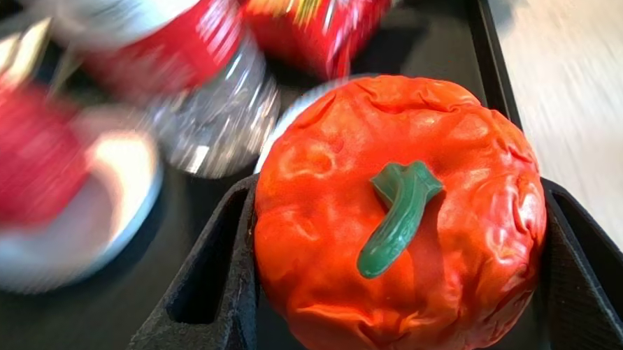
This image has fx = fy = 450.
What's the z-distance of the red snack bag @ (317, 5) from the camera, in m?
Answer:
0.263 m
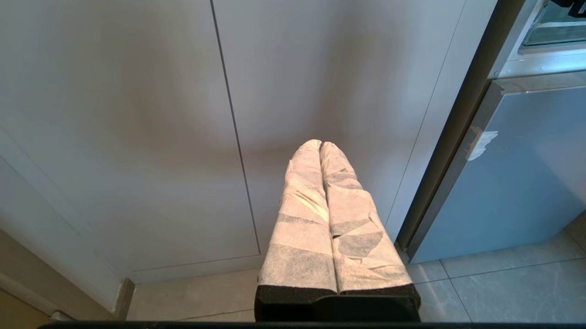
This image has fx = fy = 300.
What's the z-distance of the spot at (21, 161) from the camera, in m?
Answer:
0.578 m
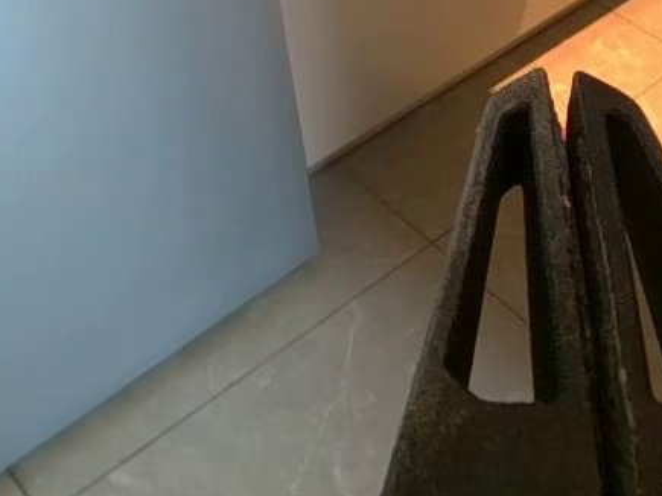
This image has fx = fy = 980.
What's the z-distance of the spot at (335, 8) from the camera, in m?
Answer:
1.192 m
